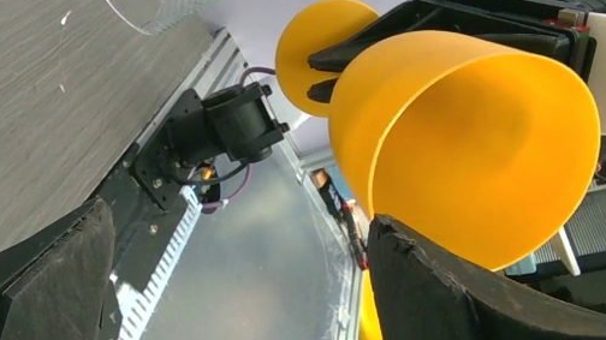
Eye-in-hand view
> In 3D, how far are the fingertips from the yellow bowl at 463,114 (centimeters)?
The yellow bowl at 463,114 lies roughly 12.6 centimeters from the fingertips.
